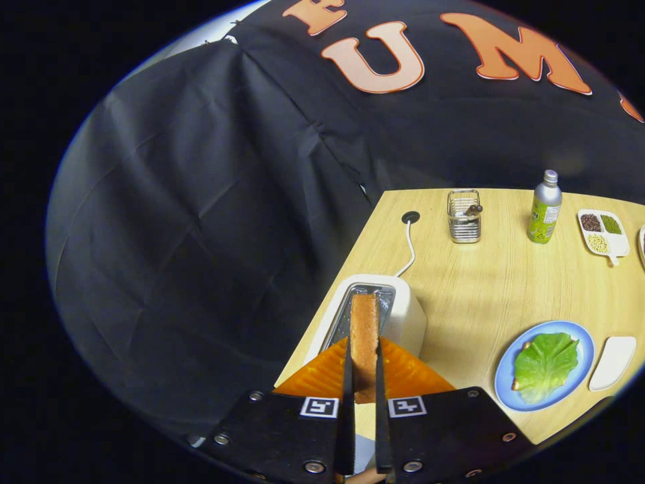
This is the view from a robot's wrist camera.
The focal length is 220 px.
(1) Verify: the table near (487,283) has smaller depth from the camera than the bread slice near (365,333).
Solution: no
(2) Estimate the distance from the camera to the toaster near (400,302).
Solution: Roughly 10.8 inches from the viewpoint.
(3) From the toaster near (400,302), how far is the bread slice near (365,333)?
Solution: It's about 6.6 inches.
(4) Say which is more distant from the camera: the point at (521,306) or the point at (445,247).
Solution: It's the point at (445,247).
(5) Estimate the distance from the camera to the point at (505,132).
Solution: 15.8 inches.
